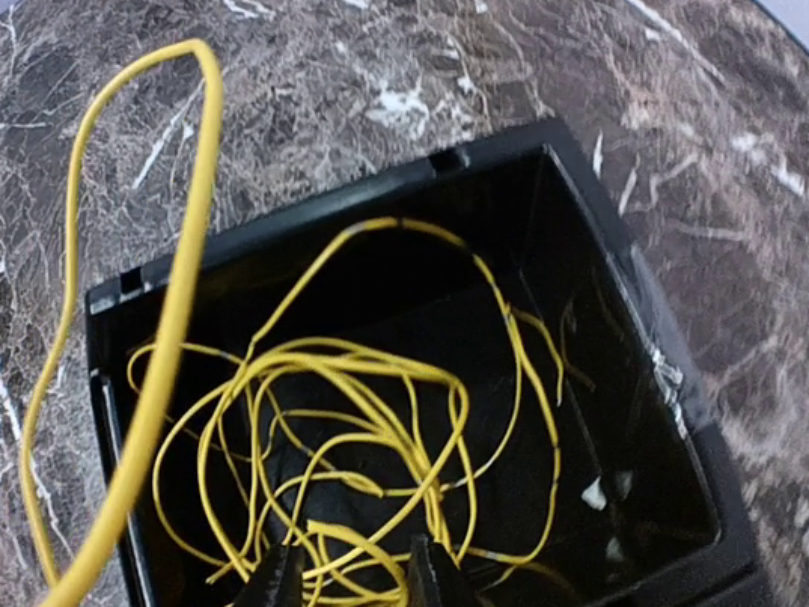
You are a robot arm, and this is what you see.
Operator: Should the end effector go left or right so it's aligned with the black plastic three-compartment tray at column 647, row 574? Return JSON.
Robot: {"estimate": "right"}
